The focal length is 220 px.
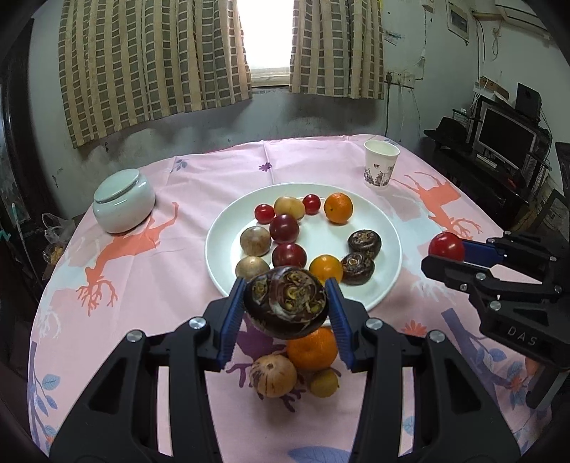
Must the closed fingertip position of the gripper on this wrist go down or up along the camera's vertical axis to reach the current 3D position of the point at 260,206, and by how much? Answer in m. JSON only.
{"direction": "up", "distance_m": 0.063}

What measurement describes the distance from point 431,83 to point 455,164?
21.10 inches

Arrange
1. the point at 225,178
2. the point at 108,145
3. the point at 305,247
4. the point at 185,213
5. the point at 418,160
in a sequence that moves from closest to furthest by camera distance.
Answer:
the point at 305,247
the point at 185,213
the point at 225,178
the point at 418,160
the point at 108,145

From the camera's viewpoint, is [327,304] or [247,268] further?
[247,268]

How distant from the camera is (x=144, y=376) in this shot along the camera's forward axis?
5.0cm

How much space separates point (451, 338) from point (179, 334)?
281 millimetres

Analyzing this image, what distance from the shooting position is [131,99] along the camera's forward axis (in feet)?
2.190

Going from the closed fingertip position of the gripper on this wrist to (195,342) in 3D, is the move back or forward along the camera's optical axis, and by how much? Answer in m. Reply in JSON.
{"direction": "back", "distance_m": 0.063}

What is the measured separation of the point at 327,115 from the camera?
0.981m

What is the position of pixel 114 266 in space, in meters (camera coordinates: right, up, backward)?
(-0.273, -0.065, -0.270)

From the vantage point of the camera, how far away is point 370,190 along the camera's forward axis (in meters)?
0.409

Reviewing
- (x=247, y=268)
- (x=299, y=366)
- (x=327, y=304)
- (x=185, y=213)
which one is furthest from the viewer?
(x=185, y=213)

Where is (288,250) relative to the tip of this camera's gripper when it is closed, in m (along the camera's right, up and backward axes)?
(0.004, 0.007, -0.113)

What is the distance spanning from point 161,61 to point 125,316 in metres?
0.870

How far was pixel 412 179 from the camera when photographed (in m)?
0.428

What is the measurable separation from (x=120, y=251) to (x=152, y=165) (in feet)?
1.037

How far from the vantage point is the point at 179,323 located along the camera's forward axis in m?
0.214

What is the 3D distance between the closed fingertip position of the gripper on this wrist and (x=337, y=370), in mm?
128

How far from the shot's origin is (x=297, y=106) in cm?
92.6

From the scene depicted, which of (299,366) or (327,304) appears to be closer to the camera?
(327,304)

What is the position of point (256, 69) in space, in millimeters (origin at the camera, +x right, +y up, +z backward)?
(-126, 706, -798)

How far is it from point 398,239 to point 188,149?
98.3cm

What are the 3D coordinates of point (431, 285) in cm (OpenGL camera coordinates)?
(19.8, -8.0, -23.9)

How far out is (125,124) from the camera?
716 millimetres

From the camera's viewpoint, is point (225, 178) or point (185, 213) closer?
point (185, 213)

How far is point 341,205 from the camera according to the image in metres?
0.307

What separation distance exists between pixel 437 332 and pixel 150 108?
992 mm
